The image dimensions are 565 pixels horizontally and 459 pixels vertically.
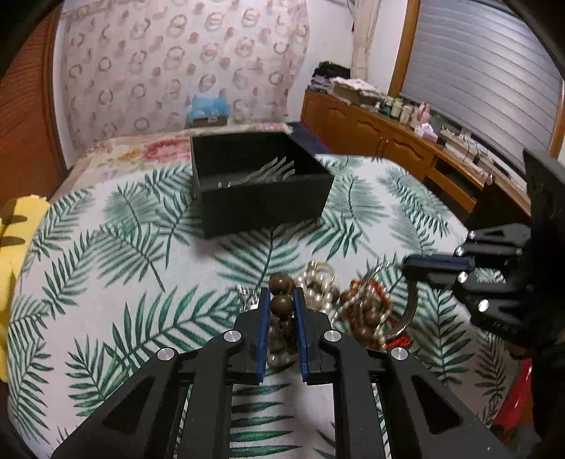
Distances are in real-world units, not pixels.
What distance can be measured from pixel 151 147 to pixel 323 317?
122.4 centimetres

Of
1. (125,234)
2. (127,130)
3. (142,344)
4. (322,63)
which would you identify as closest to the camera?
(142,344)

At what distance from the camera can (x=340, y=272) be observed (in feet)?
0.633

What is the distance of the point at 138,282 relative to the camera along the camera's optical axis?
0.151m

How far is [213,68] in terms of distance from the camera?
1.395 metres

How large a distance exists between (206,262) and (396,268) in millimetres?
189

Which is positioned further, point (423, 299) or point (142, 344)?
point (423, 299)

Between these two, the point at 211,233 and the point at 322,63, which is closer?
the point at 211,233

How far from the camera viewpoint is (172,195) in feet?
0.764

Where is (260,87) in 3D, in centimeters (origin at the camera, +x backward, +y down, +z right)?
(-166.6, -144.1, -20.6)

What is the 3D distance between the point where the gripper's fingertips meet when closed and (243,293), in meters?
0.046

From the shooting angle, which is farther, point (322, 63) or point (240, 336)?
point (322, 63)

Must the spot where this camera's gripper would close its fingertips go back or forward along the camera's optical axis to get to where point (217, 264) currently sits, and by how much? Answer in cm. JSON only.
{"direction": "forward", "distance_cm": 4.9}

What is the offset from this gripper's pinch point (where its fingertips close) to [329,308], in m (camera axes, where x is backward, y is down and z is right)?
(-0.018, 0.014, 0.035)

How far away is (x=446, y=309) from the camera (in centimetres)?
17.6

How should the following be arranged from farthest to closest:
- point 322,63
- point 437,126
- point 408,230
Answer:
point 322,63, point 437,126, point 408,230

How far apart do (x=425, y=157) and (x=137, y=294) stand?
1436 millimetres

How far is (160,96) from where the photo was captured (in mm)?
1357

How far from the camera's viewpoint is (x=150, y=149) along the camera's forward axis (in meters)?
0.915

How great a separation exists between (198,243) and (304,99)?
230.6 cm

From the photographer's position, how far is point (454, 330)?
158mm

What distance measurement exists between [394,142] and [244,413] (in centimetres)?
154.8

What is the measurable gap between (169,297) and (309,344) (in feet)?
0.405

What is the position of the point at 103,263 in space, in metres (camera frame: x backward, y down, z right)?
(-0.154, 0.022, -0.170)

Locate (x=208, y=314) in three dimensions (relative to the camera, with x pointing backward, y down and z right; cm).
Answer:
(-14.7, 5.4, -5.4)

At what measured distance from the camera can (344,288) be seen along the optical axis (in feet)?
0.593

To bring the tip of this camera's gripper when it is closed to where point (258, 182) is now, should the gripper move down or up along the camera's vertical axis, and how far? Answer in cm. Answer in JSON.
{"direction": "up", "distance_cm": 8.2}
